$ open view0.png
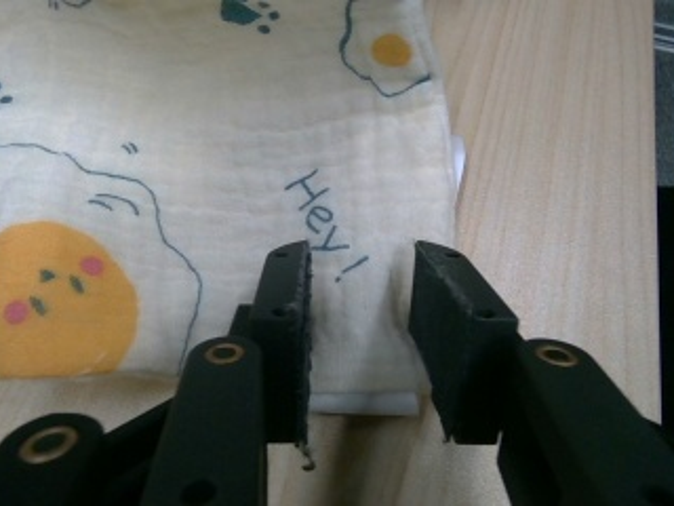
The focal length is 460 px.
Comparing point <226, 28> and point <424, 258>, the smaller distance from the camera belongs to point <424, 258>.
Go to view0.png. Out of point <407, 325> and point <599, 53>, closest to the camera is point <407, 325>.
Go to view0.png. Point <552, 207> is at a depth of 12.8cm.
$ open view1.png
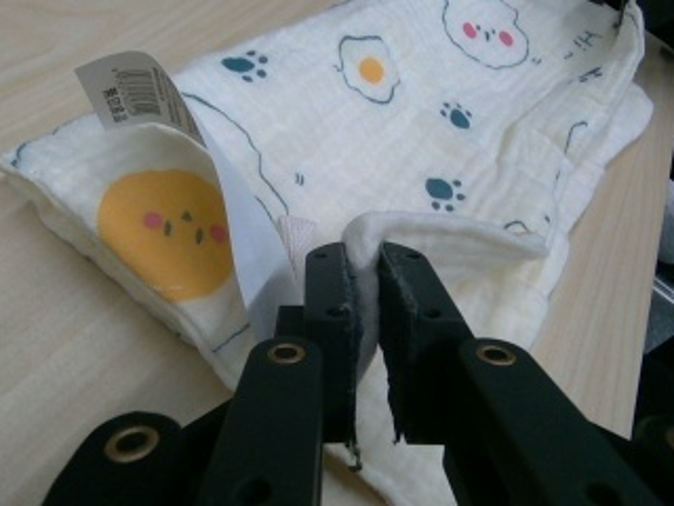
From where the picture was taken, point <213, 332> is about 9.2cm away.
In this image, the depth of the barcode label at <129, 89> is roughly 9.8cm.
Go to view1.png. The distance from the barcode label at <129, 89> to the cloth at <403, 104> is 11.7cm.
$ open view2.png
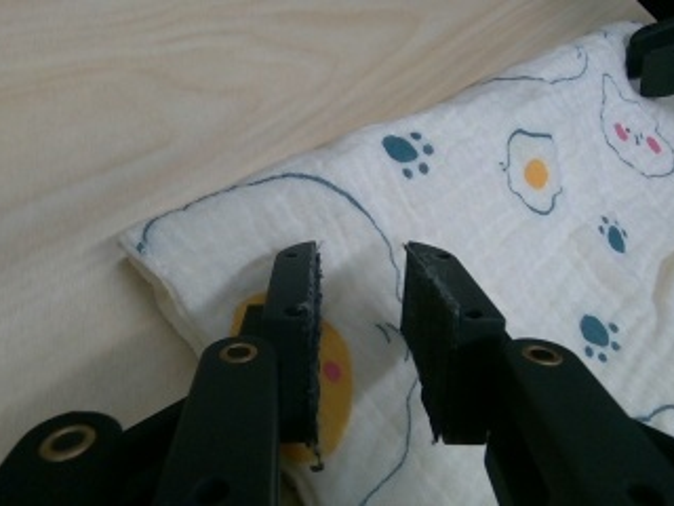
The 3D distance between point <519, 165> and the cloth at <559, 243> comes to 3.3cm.
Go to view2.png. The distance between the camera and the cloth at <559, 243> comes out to 17.0cm.
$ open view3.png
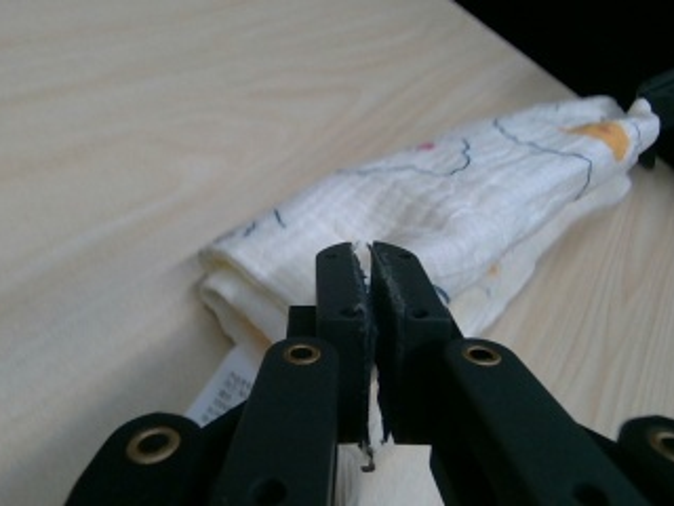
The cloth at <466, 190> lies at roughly 16.9cm from the camera.
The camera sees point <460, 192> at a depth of 16.7cm.
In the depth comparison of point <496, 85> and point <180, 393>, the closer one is point <180, 393>.
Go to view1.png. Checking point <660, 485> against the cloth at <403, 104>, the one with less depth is point <660, 485>.
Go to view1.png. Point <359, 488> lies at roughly 9.7cm from the camera.
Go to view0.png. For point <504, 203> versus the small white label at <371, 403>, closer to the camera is the small white label at <371, 403>.
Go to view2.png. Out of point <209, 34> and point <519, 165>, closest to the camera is point <209, 34>.
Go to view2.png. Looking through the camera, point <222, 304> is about 8.9cm away.
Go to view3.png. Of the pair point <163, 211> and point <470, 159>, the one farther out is point <470, 159>.
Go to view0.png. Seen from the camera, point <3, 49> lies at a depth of 11.8cm.
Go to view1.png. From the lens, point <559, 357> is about 15.5cm away.
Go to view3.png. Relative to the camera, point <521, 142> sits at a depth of 20.7cm.
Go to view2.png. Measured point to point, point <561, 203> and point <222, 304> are 14.4cm apart.
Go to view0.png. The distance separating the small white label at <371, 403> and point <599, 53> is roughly 13.6cm.
